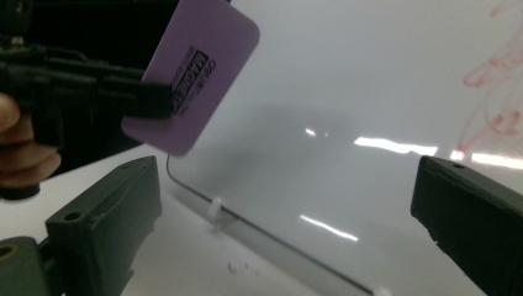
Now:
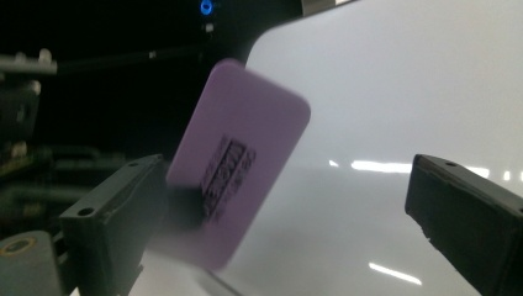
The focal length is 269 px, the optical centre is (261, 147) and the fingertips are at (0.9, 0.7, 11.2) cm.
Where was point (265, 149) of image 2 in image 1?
[223, 61]
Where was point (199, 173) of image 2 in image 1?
[170, 74]
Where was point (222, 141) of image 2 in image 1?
[190, 50]
